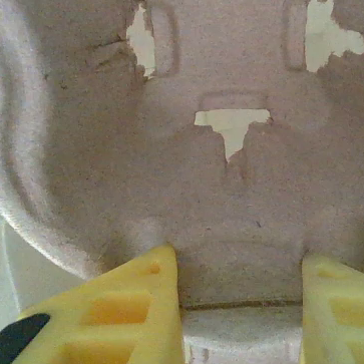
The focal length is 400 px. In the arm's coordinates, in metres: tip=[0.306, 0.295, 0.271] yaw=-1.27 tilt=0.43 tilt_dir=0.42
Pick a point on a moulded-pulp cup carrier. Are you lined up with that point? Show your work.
Moulded-pulp cup carrier: at (229, 72)
Where the gripper would land: (242, 273)
Error right in the picture ≈ -0.005 m
Error up in the picture ≈ 0.050 m
Picture right, in the arm's axes = (cos(yaw), sin(yaw)) = (cos(-1.27), sin(-1.27)) = (0.296, -0.955)
Picture up, in the arm's axes = (-sin(yaw), cos(yaw)) = (0.955, 0.296)
Move = error right * picture right + error up * picture up = -0.005 * (0.296, -0.955) + 0.050 * (0.955, 0.296) = (0.046, 0.020) m
Target = tip + move = (0.306, 0.295) + (0.046, 0.020) = (0.352, 0.315) m
Distance to move = sqrt(0.046^2 + 0.020^2) = 0.050 m
Lined up (within 0.02 m)? 0.050 >= 0.02, so no
